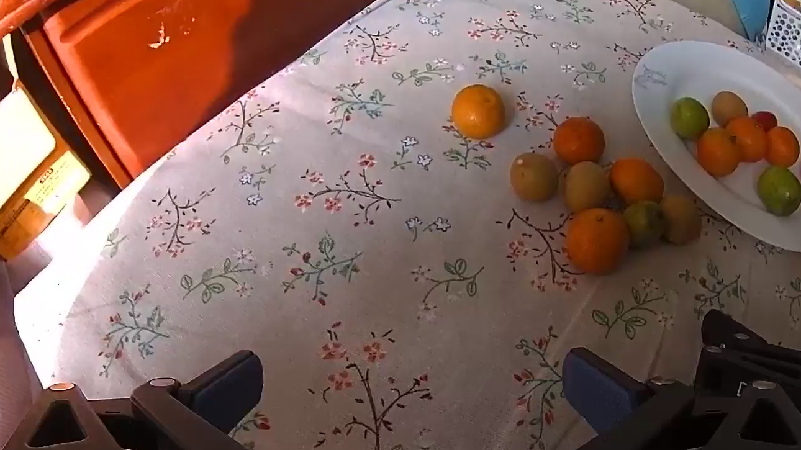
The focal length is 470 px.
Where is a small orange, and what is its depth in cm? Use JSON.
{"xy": [597, 240], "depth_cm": 21.4}
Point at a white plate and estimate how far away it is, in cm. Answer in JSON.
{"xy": [673, 72], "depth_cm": 30.3}
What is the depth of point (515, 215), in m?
0.253
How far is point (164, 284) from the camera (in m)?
0.235
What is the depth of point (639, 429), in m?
0.074
